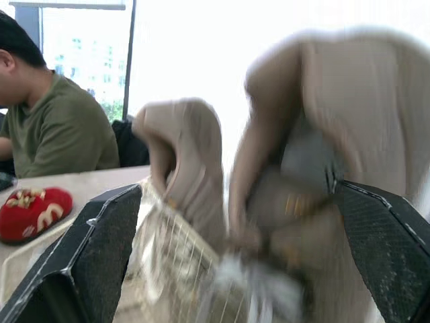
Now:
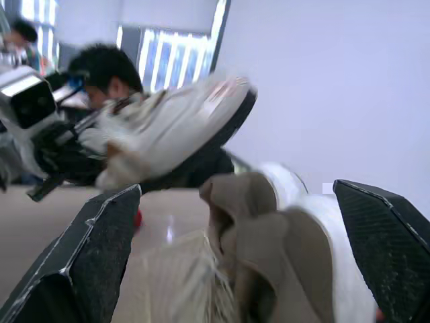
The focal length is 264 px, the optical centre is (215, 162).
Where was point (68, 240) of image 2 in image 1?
on the gripper
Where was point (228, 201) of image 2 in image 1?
[164, 124]
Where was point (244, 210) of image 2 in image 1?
[184, 131]
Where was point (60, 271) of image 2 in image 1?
on the gripper
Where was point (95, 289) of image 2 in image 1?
on the gripper
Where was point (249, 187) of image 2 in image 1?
[186, 108]
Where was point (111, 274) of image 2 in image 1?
on the gripper
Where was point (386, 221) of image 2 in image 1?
on the gripper
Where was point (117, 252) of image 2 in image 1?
on the gripper
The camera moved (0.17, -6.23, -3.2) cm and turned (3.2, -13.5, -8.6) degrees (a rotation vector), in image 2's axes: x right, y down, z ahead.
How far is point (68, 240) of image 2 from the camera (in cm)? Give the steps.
Match in image 1: it moves with the camera, so can't triangulate
Estimated depth ≈ 6.2 cm
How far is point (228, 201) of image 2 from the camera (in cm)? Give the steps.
Match in image 1: (164, 124)
Lens distortion: small
With the camera's turn undone = (164, 124) rotated by (-3.2, 13.5, 8.6) degrees = (232, 137)
Disparity in y = 137 − 201 = -64 px
Pixels from centre = 137 − 162 = -25 px
Depth = (focal length × move down − pixels from centre × move ahead) ÷ disparity = (264 × (-6.23) − (-25) × (-3.2)) ÷ (-64) = (-1644.72 − 80) ÷ (-64) = -1724.72 ÷ (-64) = 26.9 cm
